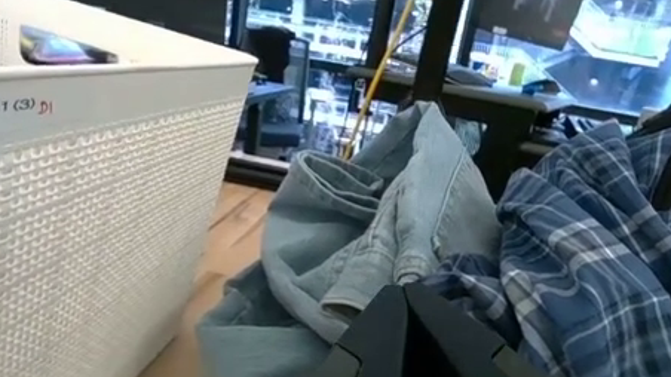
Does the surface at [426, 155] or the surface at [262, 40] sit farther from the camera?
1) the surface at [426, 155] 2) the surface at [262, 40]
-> 2
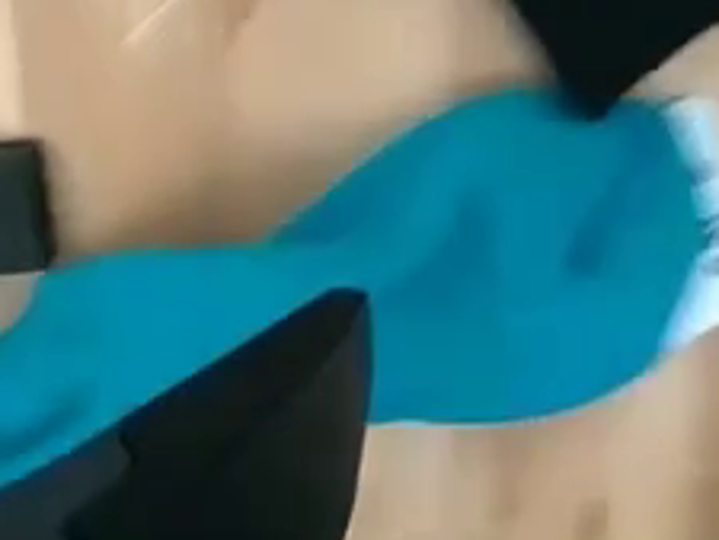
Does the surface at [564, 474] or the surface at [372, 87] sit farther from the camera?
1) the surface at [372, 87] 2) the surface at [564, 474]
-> 2
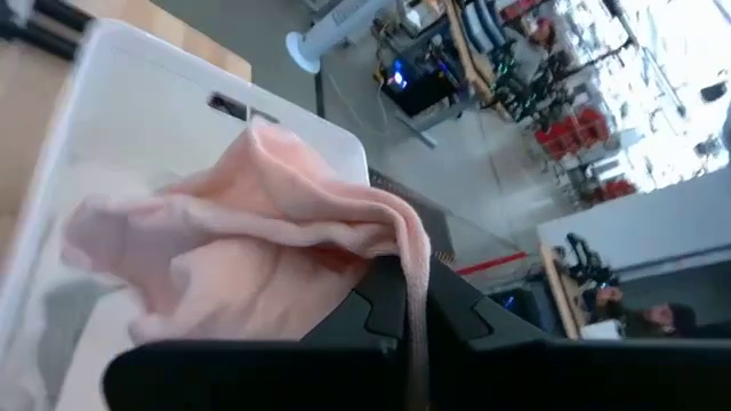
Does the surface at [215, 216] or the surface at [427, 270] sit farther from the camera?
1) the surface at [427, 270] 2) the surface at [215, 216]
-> 2
